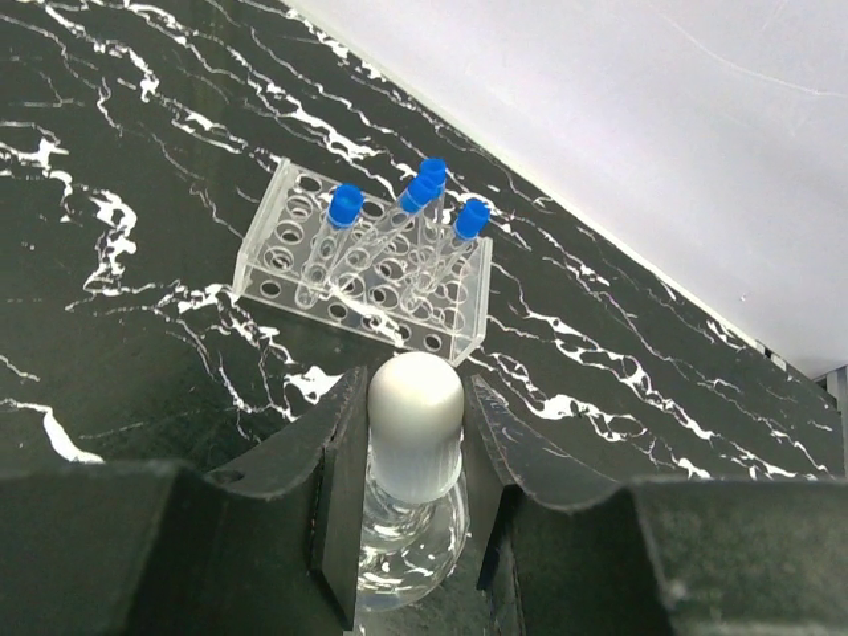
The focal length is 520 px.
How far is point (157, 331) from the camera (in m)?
0.248
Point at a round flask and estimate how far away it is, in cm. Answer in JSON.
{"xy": [411, 537], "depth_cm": 19.0}
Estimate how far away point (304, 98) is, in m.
0.374
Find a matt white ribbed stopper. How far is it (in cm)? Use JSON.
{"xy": [415, 398], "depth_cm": 13.0}
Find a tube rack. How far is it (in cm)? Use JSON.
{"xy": [285, 251], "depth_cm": 26.1}
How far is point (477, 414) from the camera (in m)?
0.112
